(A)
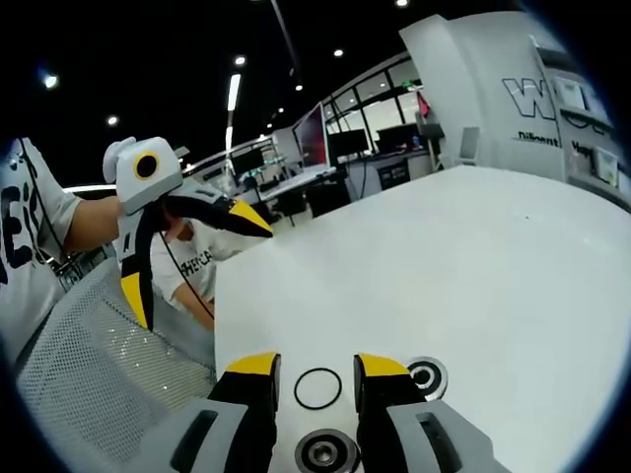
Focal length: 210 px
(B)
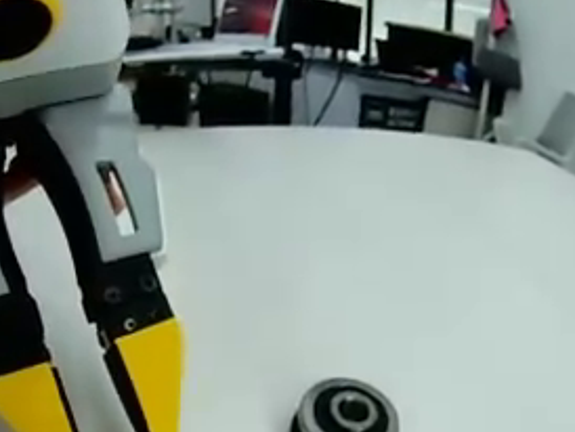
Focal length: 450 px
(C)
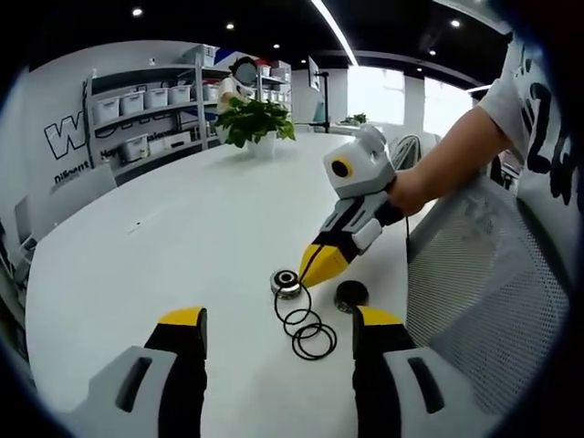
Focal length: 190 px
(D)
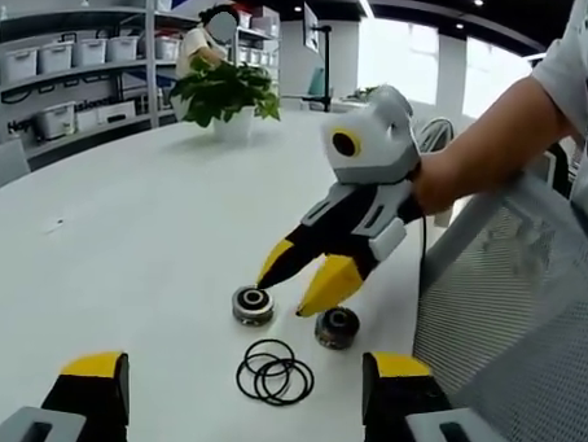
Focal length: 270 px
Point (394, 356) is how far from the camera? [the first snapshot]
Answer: around 6.4 inches
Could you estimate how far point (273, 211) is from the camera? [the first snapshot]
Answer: around 140.4 inches
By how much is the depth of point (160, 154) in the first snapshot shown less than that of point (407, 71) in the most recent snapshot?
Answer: 168.0 inches
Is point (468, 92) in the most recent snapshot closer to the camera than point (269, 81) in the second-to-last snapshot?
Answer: nope
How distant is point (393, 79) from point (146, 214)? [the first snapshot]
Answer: around 148.1 inches
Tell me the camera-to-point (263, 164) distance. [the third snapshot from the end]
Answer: around 19.3 inches
